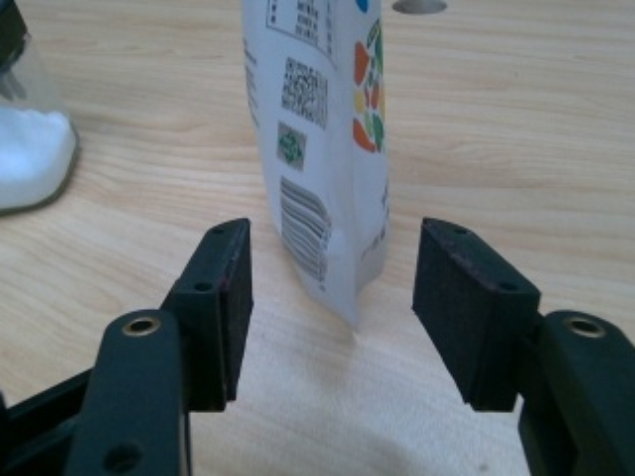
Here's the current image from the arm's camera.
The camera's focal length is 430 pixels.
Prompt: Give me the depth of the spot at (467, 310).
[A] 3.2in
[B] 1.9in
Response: [A] 3.2in

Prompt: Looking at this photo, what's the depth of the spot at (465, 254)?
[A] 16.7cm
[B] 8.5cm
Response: [B] 8.5cm

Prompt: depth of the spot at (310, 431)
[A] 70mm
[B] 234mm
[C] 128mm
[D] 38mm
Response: [C] 128mm

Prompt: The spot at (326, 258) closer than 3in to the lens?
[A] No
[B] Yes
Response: [A] No

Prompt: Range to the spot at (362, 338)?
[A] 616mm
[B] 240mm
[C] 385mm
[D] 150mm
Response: [D] 150mm

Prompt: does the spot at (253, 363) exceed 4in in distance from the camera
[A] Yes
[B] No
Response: [A] Yes

